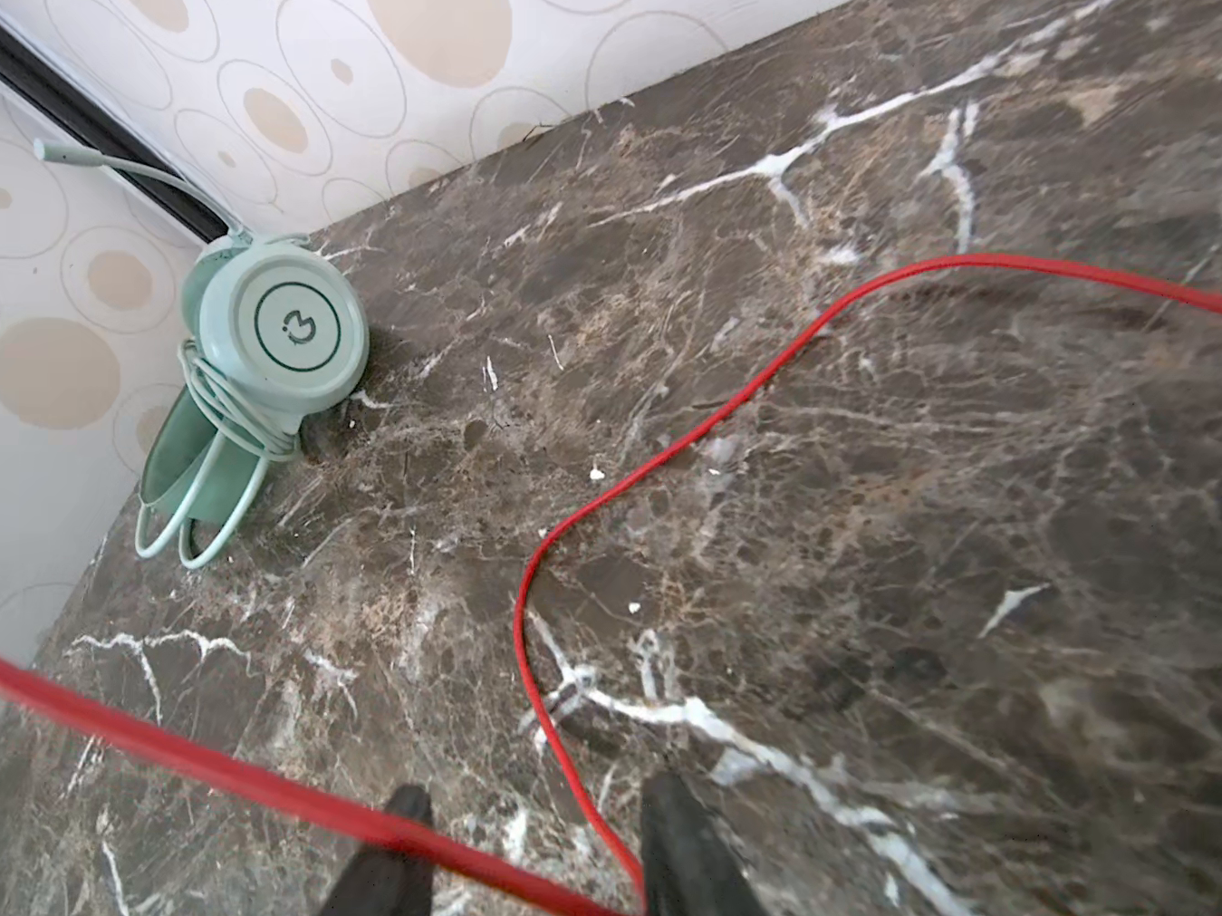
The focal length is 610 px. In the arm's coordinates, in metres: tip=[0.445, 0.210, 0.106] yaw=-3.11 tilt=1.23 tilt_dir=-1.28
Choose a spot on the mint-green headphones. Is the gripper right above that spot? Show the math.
Mint-green headphones: pixel (275, 337)
Spot straight below the gripper: (748, 869)
Offset right in the picture ≈ -0.206 m
Offset up in the picture ≈ 0.264 m
Picture right, in the arm's axes = (cos(yaw), sin(yaw)) = (cos(-3.11), sin(-3.11)) = (-1.000, -0.032)
Picture up, in the arm's axes = (-sin(yaw), cos(yaw)) = (0.032, -1.000)
Move = offset right · picture right + offset up · picture up = -0.206 · (-1.000, -0.032) + 0.264 · (0.032, -1.000) = (0.214, -0.257) m
Goal = tip + move = (0.445, 0.210) + (0.214, -0.257) = (0.659, -0.047) m
Length of the move = √(0.214² + (-0.257)²) = 0.334 m
Lined up (within 0.02 m)? 0.334 ≥ 0.02, so no
